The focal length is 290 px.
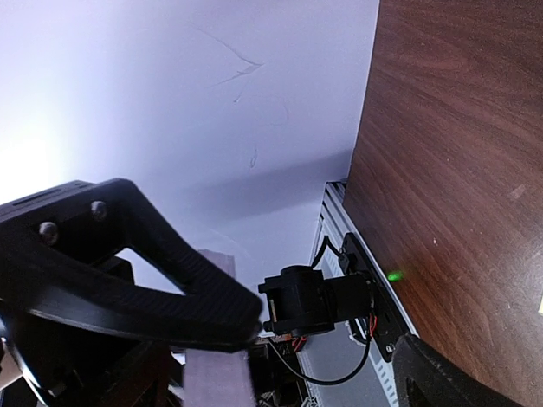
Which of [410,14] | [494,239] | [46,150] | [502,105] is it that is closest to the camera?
[502,105]

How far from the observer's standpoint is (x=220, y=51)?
364mm

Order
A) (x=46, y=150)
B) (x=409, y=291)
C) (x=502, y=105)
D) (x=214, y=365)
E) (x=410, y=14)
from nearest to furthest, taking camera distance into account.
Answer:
(x=214, y=365)
(x=502, y=105)
(x=410, y=14)
(x=409, y=291)
(x=46, y=150)

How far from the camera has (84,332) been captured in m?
0.099

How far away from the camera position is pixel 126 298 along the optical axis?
6.0cm

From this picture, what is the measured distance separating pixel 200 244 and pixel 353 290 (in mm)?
330

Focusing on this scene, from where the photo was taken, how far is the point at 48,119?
0.364 meters

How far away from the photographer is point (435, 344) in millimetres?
253

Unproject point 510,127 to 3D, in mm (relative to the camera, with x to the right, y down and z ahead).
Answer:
(176, -56, 162)

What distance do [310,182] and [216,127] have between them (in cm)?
19.7

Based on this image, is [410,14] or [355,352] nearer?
[410,14]

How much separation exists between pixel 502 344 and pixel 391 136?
25.3 centimetres

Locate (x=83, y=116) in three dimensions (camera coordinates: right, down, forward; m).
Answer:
(-0.292, -0.134, 0.379)

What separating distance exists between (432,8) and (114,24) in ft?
1.269

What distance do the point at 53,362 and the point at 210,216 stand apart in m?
0.459

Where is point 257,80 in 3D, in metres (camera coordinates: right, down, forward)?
(-0.020, -0.178, 0.399)

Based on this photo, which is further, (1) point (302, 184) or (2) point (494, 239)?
(1) point (302, 184)

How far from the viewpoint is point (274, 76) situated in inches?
15.66

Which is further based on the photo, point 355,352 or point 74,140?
point 355,352

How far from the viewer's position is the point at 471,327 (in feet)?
0.672

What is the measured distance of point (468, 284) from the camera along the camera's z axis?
214mm

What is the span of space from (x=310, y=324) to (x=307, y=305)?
0.023 meters

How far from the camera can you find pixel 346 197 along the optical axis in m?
0.461
